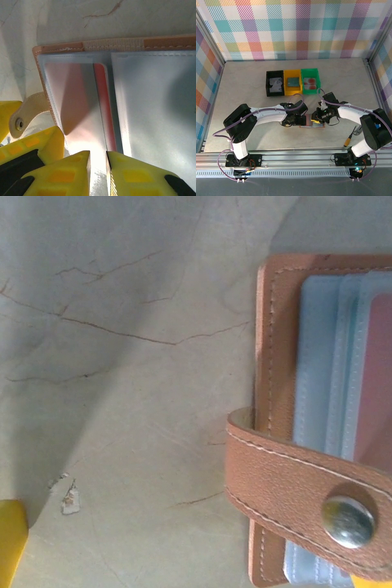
what is distance of the spot at pixel x=87, y=263 to the camera
[cm]
7.8 centimetres
Depth of the snap strap at x=287, y=483 from the viewer in cm?
6.9 centimetres
What is the true 3D distance from the spot at pixel x=87, y=263 to the snap strap at x=287, y=483 in cm?
7.0 centimetres
Quick one: depth of the spot at pixel x=391, y=399 in cm?
9.2 centimetres
